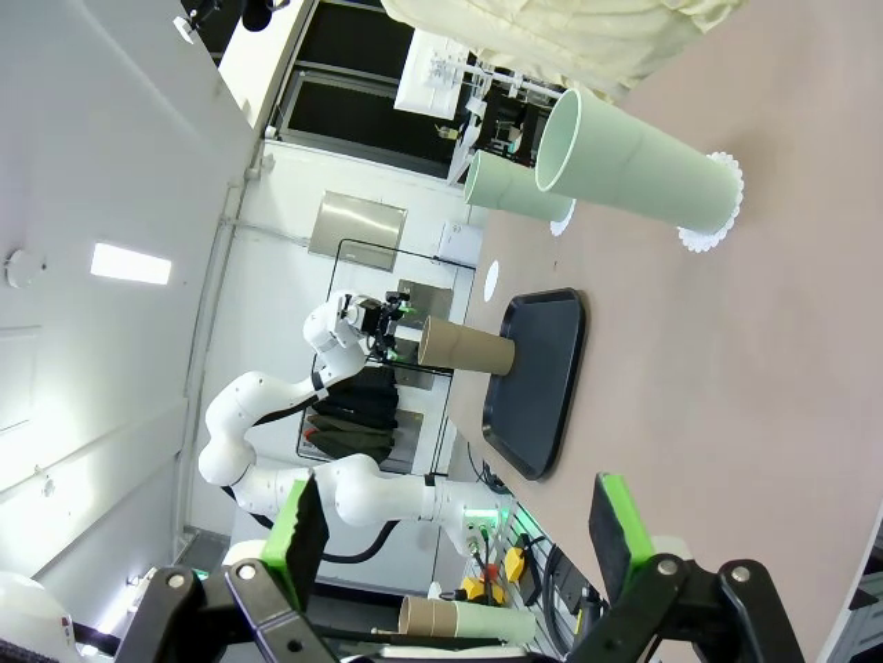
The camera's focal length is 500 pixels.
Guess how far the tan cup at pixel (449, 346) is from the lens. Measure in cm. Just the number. 83.0
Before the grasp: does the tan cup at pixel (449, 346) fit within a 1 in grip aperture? no
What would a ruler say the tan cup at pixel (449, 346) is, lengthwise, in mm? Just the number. 164
